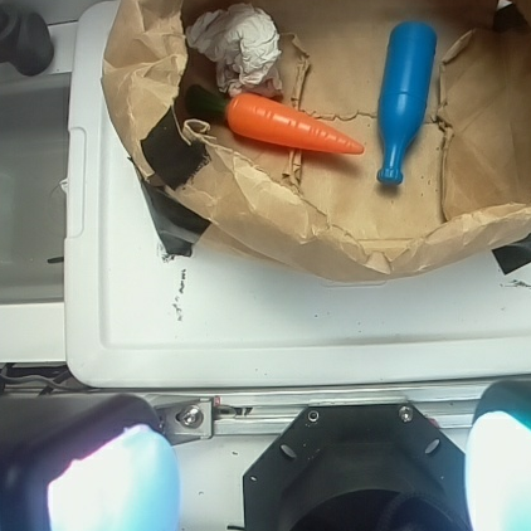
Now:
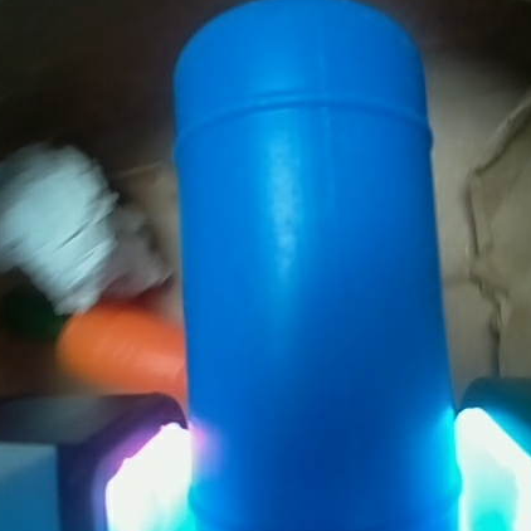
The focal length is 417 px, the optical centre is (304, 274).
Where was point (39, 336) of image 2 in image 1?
[207, 110]
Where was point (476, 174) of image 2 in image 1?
[443, 64]
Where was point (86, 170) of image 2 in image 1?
[270, 19]
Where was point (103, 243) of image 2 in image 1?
[276, 50]
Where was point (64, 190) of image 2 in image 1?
[265, 22]
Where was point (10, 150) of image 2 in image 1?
[218, 8]
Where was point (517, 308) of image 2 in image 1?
[455, 137]
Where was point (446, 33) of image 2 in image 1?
[438, 3]
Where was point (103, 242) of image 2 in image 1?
[276, 50]
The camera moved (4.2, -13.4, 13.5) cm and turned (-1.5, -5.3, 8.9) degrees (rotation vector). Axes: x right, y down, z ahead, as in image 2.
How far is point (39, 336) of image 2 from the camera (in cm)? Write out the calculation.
Same point in image 1: (207, 110)
Lens distortion: too large to triangulate
Depth by eye ≈ 15.2 cm
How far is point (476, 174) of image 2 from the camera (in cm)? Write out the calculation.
Same point in image 1: (443, 64)
Lens distortion: too large to triangulate
Depth by eye ≈ 13.5 cm
